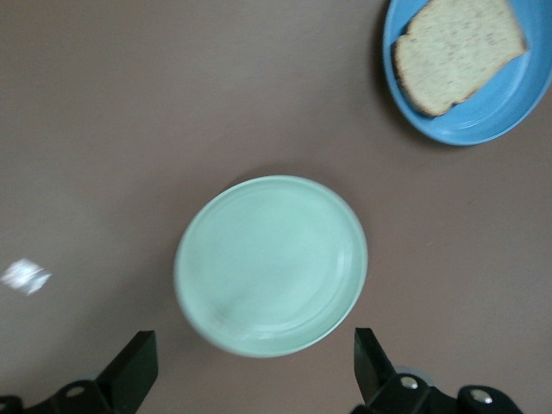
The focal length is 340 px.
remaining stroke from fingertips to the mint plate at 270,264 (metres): 0.202
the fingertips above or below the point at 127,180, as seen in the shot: below
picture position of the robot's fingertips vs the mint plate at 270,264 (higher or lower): lower
